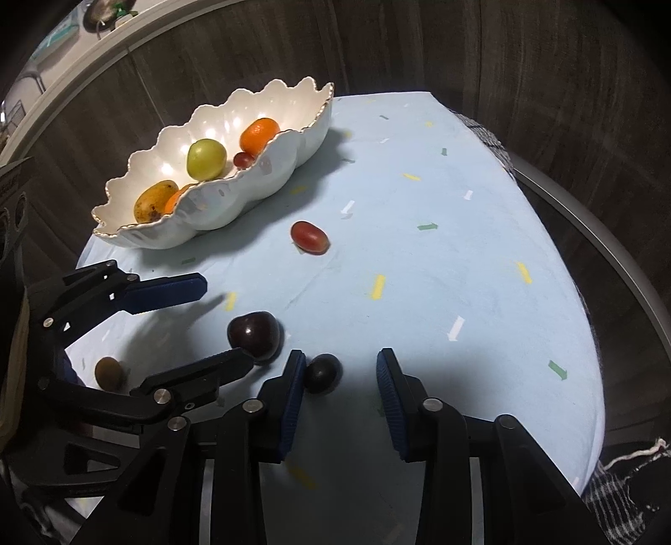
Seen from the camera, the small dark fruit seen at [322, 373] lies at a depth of one hundred fifteen millimetres.
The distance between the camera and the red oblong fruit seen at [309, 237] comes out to one hundred sixty-four millimetres.
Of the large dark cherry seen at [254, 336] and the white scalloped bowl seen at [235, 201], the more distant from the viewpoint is the white scalloped bowl.
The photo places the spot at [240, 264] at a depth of one hundred seventy-eight millimetres.
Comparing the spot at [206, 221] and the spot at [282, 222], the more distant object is the spot at [282, 222].
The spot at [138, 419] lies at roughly sixty-two millimetres from the camera.
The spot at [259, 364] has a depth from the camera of one hundred thirty-five millimetres.
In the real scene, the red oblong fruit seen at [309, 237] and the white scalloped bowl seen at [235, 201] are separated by fifty-eight millimetres, point to point.
